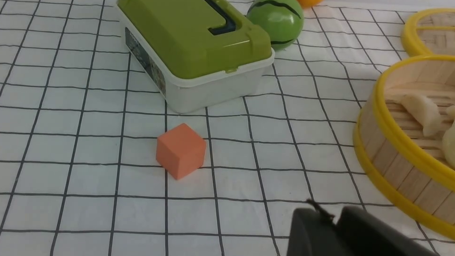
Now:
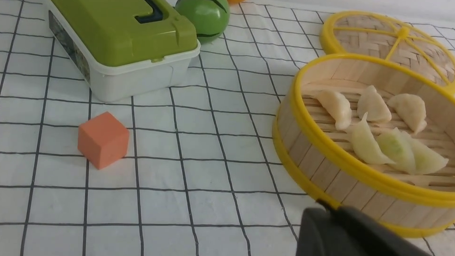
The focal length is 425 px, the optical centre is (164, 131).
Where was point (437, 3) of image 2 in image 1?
out of view
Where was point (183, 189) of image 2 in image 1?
[262, 199]
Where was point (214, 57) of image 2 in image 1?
[288, 64]
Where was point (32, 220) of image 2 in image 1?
[117, 228]
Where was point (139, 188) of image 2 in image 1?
[217, 198]
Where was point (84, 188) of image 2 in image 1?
[164, 198]
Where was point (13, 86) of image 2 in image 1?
[95, 101]
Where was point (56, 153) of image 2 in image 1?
[137, 164]
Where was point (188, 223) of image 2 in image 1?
[268, 234]
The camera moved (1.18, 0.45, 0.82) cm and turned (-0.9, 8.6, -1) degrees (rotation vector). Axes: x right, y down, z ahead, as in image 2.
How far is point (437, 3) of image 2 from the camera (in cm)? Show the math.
In image 1: out of view, so can't triangulate
Estimated depth: about 80.8 cm
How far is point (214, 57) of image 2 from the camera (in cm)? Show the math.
In image 1: (288, 64)
Lens distortion: small
Without the rotation = (288, 64) rotated by (0.9, -8.6, 1) degrees = (223, 61)
Disparity in x = 223 - 214 = 9 px, too small to triangulate
Estimated depth: about 59.9 cm
